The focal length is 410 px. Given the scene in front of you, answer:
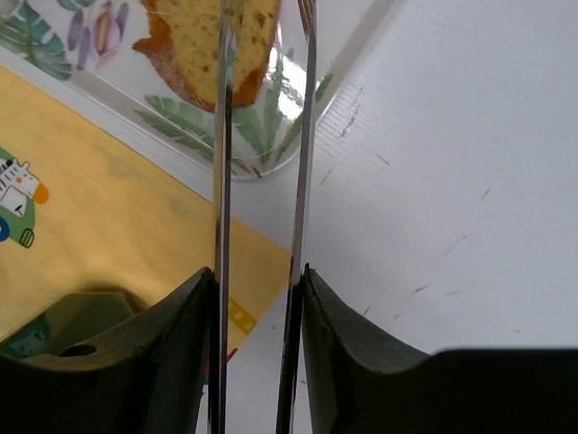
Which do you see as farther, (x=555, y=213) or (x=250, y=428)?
(x=250, y=428)

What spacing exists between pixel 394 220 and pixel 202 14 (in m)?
0.173

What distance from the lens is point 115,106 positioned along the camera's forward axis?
0.249 metres

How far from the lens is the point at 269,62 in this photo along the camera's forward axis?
0.231 m

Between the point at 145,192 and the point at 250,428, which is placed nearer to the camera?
the point at 145,192

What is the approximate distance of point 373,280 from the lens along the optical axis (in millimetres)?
291

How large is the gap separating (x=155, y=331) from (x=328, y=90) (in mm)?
199

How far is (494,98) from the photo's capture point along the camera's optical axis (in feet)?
0.875

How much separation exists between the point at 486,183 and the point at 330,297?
0.695ft

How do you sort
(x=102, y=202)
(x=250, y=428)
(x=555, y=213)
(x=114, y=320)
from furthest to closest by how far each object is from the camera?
(x=250, y=428) → (x=555, y=213) → (x=102, y=202) → (x=114, y=320)

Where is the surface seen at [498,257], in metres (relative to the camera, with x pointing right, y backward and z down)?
(0.150, -0.294, 0.029)

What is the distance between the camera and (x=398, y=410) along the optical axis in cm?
4.5

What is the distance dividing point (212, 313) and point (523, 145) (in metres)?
0.243

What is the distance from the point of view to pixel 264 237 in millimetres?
276

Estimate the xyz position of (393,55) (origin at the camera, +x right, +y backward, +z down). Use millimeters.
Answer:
(64, -255, -99)

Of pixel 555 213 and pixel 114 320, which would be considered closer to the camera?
pixel 114 320

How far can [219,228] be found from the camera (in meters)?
0.270

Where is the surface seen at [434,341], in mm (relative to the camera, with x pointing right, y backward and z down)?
(110, -306, 94)

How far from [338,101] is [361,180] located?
0.053 m

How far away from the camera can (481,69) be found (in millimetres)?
262

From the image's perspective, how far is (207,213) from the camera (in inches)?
10.59

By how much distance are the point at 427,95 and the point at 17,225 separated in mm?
280

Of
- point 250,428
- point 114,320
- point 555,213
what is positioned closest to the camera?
point 114,320
